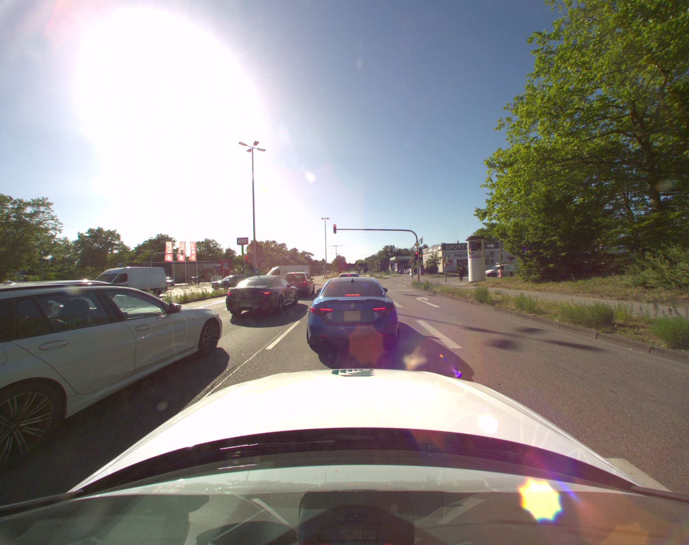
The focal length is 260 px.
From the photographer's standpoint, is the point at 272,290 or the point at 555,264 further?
the point at 555,264

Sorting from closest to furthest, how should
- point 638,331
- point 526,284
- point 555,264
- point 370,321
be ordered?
point 370,321
point 638,331
point 555,264
point 526,284

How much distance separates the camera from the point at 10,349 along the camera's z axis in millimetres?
2115

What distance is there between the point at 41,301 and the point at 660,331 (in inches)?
349

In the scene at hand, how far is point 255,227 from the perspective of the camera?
2605 cm

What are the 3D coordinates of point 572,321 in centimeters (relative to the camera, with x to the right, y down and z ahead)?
(573, 127, 660)

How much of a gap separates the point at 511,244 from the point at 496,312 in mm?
8750

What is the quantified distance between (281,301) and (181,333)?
577cm

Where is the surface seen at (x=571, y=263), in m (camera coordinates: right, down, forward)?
(11.70, -0.42, 13.58)

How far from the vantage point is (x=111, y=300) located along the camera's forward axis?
10.4ft

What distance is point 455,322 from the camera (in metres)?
7.64

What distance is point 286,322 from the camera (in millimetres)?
7896

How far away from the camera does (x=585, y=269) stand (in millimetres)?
13353

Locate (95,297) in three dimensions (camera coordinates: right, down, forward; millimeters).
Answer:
(-2968, 303, 3018)

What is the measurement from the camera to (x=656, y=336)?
472 centimetres

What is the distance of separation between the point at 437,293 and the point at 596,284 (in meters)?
7.41

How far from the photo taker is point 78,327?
2.66 meters

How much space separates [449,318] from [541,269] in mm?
10153

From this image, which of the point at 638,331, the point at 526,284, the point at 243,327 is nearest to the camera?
the point at 638,331

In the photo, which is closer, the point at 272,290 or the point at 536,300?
the point at 272,290

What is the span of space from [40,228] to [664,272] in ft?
125

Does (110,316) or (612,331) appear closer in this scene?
(110,316)

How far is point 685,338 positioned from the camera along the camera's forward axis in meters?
4.47
